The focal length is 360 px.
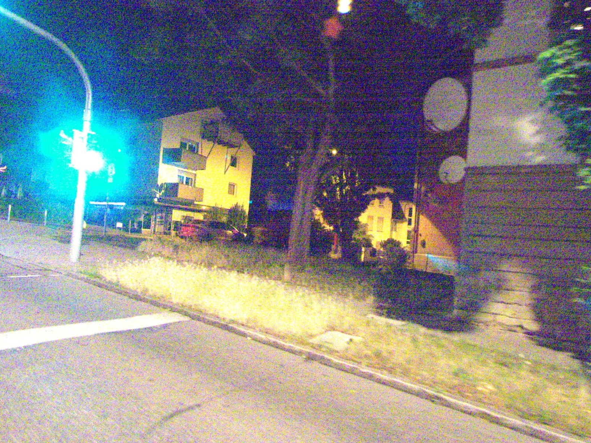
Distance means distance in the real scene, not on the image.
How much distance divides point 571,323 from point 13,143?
29.1m

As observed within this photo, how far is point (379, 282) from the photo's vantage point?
1075 centimetres

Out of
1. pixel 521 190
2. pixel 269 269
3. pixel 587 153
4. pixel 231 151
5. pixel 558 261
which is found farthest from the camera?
pixel 231 151

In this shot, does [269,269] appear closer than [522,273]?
No

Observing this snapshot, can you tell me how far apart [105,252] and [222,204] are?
23.8 meters

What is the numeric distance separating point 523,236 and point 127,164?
32.3m

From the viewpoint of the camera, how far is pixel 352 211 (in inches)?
860

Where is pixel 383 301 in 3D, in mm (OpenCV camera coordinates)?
(2039, 1772, 8249)

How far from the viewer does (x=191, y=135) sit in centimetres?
3240

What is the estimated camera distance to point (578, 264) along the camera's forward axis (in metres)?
5.88

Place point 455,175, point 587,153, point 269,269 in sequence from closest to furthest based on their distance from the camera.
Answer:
point 587,153 → point 455,175 → point 269,269

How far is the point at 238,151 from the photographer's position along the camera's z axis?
3712 cm

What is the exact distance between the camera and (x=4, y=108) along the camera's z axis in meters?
23.0

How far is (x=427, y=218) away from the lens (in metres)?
21.2

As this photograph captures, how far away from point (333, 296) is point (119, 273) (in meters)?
4.53

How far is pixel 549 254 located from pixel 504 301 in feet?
3.62

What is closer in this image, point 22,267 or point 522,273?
point 522,273

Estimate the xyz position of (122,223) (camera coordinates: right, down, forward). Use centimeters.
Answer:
(-1273, 17, 2792)

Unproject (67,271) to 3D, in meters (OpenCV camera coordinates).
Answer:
(-4.95, 1.07, 8.27)

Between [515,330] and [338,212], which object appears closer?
[515,330]

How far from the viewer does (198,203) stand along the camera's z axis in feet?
109

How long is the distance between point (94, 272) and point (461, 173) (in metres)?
7.98

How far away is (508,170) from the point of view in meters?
6.62
